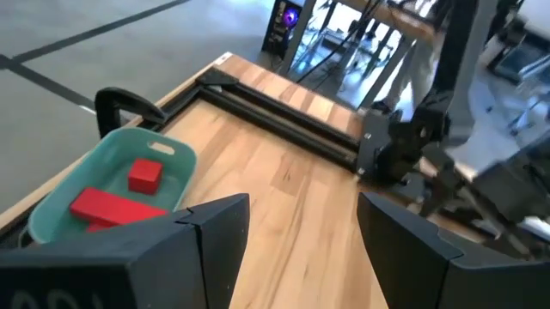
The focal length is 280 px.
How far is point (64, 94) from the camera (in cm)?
148.8
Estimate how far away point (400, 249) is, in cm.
7.6
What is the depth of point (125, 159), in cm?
34.0
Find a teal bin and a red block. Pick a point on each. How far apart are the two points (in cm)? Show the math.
Teal bin: at (132, 142), depth ≈ 33.6 cm
Red block: at (146, 171), depth ≈ 33.0 cm
Difference across the image ≈ 3.9 cm
Depth difference = 33.6 - 33.0 = 0.6 cm
Distance = √(difference across the image² + depth difference²) = √(3.9² + 0.6²) = 3.9 cm
